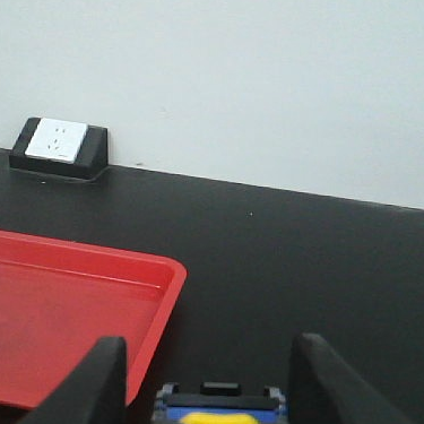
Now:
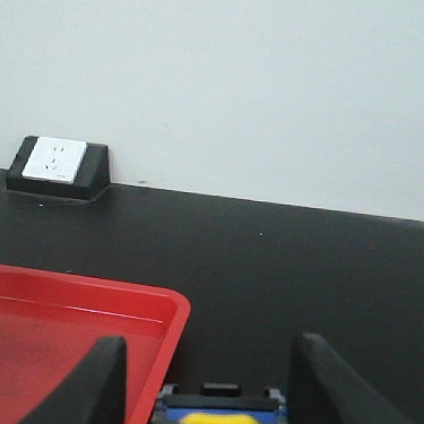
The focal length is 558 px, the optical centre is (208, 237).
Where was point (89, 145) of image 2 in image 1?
[90, 127]
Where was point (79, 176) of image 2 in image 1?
[80, 157]
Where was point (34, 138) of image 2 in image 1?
[37, 119]
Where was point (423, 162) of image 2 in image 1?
[403, 151]
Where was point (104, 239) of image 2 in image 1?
[104, 214]
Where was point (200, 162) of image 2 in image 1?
[195, 146]
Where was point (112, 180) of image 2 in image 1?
[110, 161]
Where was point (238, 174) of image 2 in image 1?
[230, 159]
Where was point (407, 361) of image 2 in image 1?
[381, 325]
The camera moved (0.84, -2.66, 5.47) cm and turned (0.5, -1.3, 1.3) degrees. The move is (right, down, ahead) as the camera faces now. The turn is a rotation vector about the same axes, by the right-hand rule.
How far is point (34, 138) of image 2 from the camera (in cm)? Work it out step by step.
Same point in image 1: (37, 119)
Lens distortion: small
Without the rotation = (37, 119) rotated by (-0.5, 1.3, -1.3) degrees = (48, 129)
Shift in x = 48 − 34 = 14 px
Pixels from centre = 48 − 208 = -160 px
Depth = (focal length × move right − pixels from centre × move ahead) ÷ shift = (558 × 0.84 − (-160) × 5.47) ÷ 14 = (468.72 − (-875.2)) ÷ 14 = 1343.92 ÷ 14 = 96.0 cm
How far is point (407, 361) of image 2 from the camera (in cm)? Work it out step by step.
Same point in image 1: (381, 325)
Lens distortion: small
Without the rotation = (381, 325) rotated by (-0.5, 1.3, -1.3) degrees = (397, 327)
Shift in y = 327 − 361 = -34 px
Pixels from centre = 327 − 237 = 90 px
Depth = (focal length × move down − pixels from centre × move ahead) ÷ shift = (558 × (-2.66) − 90 × 5.47) ÷ (-34) = (-1484.28 − 492.3) ÷ (-34) = -1976.58 ÷ (-34) = 58.1 cm
